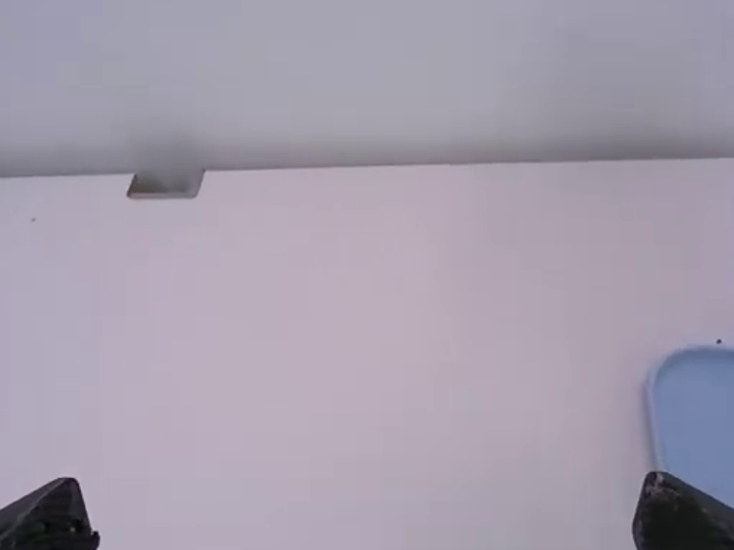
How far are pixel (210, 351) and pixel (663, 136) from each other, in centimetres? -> approx 38.7 centimetres
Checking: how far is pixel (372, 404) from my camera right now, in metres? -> 0.353 metres or so.
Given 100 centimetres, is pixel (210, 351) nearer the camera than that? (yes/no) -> Yes.
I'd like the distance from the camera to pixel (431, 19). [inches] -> Around 15.5 inches.
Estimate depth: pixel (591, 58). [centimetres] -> 40.8 centimetres from the camera.
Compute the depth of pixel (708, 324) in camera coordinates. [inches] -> 14.3 inches or so.
